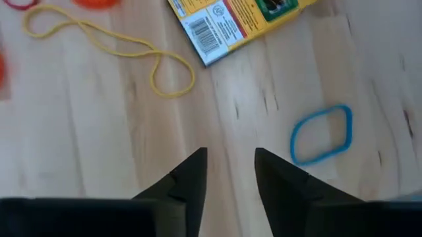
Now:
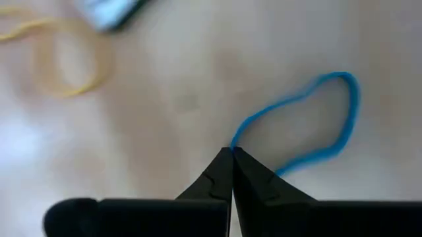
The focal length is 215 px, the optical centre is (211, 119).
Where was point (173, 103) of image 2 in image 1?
[213, 113]
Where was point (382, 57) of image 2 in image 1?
[316, 105]
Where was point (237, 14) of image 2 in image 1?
[253, 74]
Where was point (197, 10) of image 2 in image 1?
[234, 68]
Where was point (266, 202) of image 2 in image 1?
on the gripper
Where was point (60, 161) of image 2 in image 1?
[123, 144]
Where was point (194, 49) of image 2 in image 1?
[230, 86]
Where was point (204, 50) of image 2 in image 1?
[234, 88]
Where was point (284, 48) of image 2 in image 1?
[274, 94]
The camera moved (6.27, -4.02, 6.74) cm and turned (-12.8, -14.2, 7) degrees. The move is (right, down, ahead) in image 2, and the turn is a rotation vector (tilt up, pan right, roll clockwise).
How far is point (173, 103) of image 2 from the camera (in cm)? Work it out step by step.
In image 1: (213, 113)
Lens distortion: small
Without the rotation = (213, 113) rotated by (12.8, 14.2, -7) degrees = (265, 59)
Shift in x = 265 - 173 = 92 px
Pixels from centre = 265 - 211 = 54 px
Depth = (focal length × move right - pixels from centre × move ahead) / shift = (215 × 6.27 - 54 × 6.74) / 92 = (1348.05 - 363.96) / 92 = 984.09 / 92 = 10.7 cm
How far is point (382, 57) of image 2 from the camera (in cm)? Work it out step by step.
In image 1: (316, 105)
Lens distortion: small
Without the rotation = (316, 105) rotated by (12.8, 14.2, -7) degrees = (395, 28)
Shift in y = 28 - 57 = -29 px
Pixels from centre = 28 - 119 = -91 px
Depth = (focal length × move down - pixels from centre × move ahead) / shift = (215 × (-4.02) - (-91) × 6.74) / (-29) = (-864.3 - (-613.34)) / (-29) = -250.96 / (-29) = 8.7 cm
